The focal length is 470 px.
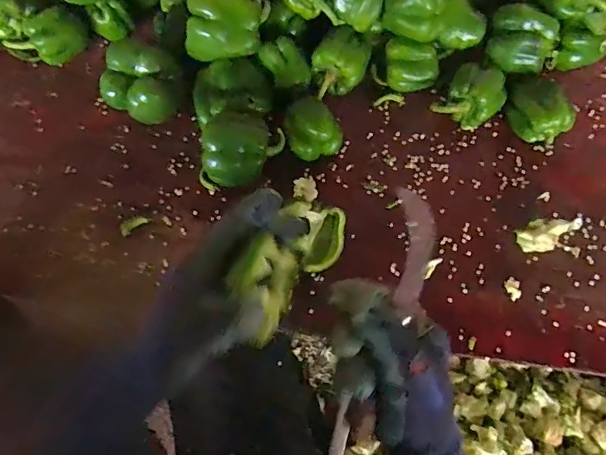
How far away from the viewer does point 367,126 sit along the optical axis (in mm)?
579

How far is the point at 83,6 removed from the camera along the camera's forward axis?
558 mm

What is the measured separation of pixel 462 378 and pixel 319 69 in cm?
50.6

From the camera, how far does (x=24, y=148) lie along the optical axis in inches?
22.36

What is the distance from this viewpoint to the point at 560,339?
469 mm

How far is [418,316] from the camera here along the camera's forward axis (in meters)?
0.343

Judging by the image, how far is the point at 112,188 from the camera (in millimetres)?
555

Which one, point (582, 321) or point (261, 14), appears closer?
point (582, 321)

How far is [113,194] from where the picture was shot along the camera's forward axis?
55.0 centimetres

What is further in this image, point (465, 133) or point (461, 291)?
point (465, 133)

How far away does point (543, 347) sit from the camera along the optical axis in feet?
1.535

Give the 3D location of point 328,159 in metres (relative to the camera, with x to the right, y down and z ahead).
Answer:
(0.031, -0.082, 0.559)

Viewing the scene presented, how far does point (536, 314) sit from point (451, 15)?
1.152 ft

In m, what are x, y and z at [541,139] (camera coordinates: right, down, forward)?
(0.279, -0.103, 0.535)

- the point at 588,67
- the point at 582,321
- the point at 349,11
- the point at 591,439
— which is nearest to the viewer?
the point at 582,321

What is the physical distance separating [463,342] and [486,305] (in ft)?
0.155

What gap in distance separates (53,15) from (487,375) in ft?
2.537

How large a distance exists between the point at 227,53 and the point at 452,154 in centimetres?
28.8

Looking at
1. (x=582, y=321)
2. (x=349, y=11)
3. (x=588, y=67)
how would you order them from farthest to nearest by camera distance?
(x=588, y=67) > (x=349, y=11) > (x=582, y=321)

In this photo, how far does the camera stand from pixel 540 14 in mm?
532

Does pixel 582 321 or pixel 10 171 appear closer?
pixel 582 321

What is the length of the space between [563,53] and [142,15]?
542 millimetres

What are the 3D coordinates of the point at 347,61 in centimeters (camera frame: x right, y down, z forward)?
(5.3, -19.3, 54.1)
